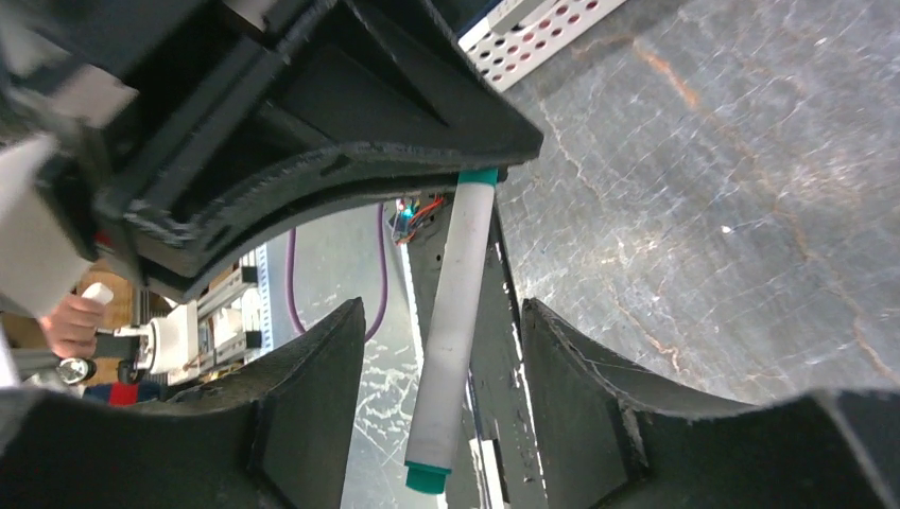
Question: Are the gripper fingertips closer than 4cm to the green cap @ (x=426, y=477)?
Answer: No.

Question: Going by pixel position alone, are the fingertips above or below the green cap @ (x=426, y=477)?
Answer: Above.

